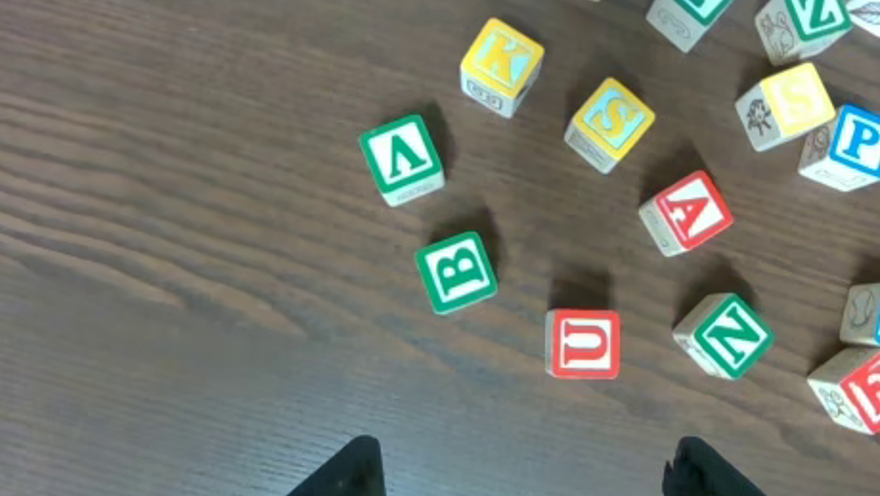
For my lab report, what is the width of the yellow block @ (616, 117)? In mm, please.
30mm
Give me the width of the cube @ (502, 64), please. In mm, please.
34mm
